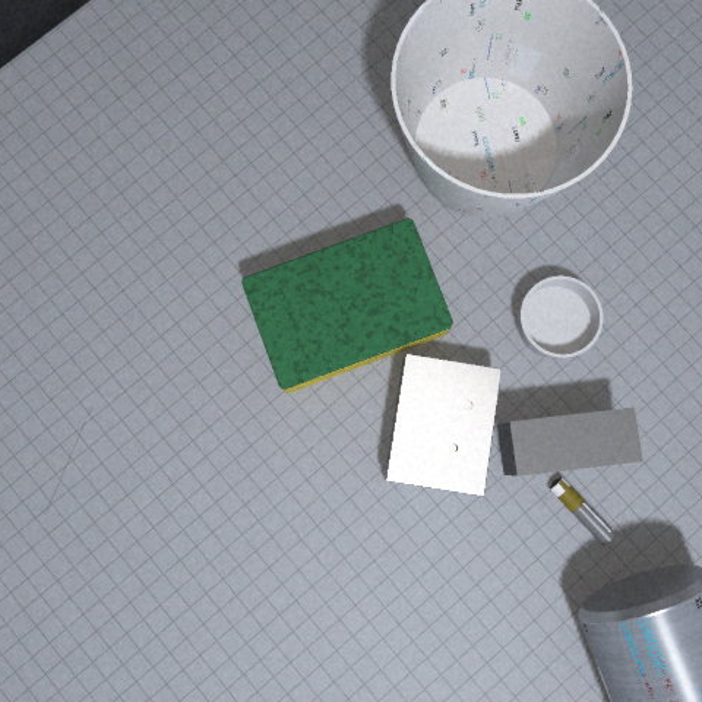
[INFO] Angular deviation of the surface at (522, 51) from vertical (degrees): 11
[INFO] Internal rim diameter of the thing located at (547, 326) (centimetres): 4
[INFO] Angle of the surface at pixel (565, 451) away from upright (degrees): 90
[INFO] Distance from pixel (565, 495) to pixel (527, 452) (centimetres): 5
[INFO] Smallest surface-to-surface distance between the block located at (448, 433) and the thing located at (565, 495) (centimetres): 4
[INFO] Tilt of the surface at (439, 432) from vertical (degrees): 90
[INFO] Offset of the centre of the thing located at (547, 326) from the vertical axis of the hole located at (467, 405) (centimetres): 8
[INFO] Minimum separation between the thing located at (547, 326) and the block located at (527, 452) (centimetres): 3
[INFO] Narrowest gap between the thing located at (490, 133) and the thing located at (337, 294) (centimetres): 2
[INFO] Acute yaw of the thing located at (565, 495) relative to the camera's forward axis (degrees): 39
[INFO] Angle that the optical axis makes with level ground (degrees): 82
